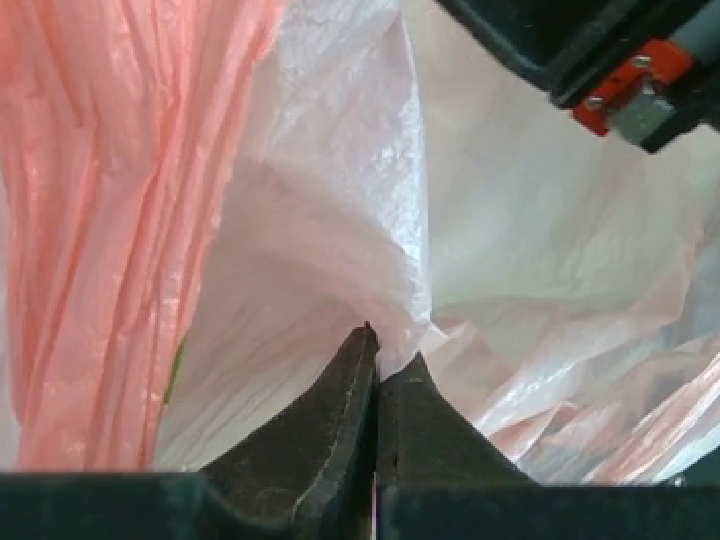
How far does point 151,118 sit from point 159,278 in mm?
26

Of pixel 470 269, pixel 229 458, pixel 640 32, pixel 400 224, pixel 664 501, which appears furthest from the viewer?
pixel 470 269

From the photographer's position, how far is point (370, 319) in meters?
0.144

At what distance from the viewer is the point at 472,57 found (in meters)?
0.231

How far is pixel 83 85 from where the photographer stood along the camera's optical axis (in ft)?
0.419

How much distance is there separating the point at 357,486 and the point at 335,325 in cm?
6.9

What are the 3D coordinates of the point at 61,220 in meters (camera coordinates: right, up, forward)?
(-0.049, 0.008, 0.130)

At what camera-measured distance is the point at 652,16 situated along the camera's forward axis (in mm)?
105

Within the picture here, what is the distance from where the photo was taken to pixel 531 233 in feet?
0.817

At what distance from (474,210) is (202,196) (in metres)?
0.131

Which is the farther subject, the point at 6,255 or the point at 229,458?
the point at 6,255

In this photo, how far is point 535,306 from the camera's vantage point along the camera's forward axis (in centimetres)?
24.6

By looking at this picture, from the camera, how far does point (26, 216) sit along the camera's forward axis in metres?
0.133

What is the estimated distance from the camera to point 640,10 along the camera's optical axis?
0.351 ft

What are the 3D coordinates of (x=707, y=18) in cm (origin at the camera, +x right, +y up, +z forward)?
(4.9, 3.5, 10.3)

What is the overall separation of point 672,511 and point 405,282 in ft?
0.348

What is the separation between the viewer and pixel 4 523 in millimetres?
33

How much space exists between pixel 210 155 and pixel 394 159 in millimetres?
32

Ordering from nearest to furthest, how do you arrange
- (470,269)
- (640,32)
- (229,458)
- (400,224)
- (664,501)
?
(664,501)
(229,458)
(640,32)
(400,224)
(470,269)

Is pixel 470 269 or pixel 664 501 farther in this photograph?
pixel 470 269

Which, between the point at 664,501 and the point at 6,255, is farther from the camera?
the point at 6,255

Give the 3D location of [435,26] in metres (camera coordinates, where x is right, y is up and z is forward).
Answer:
(0.022, 0.072, 0.224)

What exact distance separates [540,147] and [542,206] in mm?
19
